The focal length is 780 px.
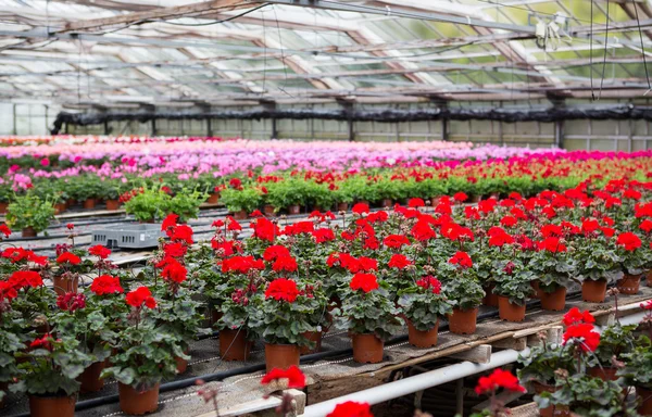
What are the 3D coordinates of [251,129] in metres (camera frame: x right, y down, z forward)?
(-2.91, -3.08, 30.53)

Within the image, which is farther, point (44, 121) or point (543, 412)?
point (44, 121)

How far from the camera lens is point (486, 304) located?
5.32 meters

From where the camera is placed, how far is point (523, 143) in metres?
21.7

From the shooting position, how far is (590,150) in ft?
65.9

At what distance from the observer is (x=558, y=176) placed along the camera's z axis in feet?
40.1

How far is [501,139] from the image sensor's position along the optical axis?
22.2m

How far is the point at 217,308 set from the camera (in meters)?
4.00

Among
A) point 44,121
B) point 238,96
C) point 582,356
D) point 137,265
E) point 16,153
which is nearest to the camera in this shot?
point 582,356

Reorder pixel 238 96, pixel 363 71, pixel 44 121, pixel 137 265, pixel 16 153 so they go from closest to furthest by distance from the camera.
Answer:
1. pixel 137 265
2. pixel 16 153
3. pixel 363 71
4. pixel 238 96
5. pixel 44 121

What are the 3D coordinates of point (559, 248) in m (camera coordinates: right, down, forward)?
(1.46, 0.25, 4.90)

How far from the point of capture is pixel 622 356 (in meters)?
3.52

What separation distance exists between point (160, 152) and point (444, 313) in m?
11.1

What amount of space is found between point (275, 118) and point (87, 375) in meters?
24.4

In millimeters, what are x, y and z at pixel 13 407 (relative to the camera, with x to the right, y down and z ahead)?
(-1314, 839, 3281)

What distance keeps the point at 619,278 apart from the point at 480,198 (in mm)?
5746

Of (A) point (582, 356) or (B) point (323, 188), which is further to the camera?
(B) point (323, 188)

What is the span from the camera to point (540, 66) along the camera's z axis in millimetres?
18016

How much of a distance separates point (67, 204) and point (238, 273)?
680cm

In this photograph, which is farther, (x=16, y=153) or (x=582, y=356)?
(x=16, y=153)

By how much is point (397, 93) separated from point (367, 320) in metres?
19.1

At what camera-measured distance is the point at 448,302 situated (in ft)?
13.5

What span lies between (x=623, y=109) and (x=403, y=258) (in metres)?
15.4
